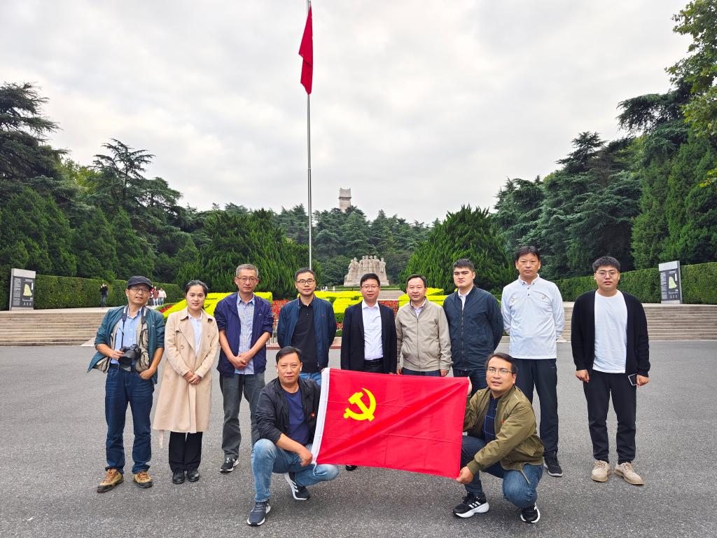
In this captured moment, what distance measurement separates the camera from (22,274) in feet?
67.6

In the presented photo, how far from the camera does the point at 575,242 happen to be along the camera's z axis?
1248 inches

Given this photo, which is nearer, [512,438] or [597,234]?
[512,438]

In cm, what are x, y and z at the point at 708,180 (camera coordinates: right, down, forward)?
(1075, -272, 1403)

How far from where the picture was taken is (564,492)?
355 centimetres

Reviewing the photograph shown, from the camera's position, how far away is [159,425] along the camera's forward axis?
150 inches

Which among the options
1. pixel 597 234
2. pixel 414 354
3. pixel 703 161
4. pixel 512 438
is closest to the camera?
pixel 512 438

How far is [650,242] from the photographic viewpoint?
26.0 m

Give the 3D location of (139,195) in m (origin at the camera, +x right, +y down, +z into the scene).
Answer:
(-19.58, -6.55, 40.84)

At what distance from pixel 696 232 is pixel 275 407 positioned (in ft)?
83.4

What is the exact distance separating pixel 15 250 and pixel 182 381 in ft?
77.9

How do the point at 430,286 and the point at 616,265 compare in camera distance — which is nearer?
the point at 616,265

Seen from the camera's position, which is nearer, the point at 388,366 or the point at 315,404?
the point at 315,404

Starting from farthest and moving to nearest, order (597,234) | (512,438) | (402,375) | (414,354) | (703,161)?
(597,234) > (703,161) > (414,354) > (402,375) > (512,438)

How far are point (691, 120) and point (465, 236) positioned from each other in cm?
933

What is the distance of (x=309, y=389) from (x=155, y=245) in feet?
134

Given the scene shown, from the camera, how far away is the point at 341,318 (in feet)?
52.5

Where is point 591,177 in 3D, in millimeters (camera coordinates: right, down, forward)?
(16367, -6424, 32094)

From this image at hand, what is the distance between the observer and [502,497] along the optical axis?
3.49 meters

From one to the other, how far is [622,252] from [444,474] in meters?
32.5

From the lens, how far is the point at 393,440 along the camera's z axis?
3.51m

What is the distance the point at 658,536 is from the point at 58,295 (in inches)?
1065

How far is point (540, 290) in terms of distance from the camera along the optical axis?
14.0 ft
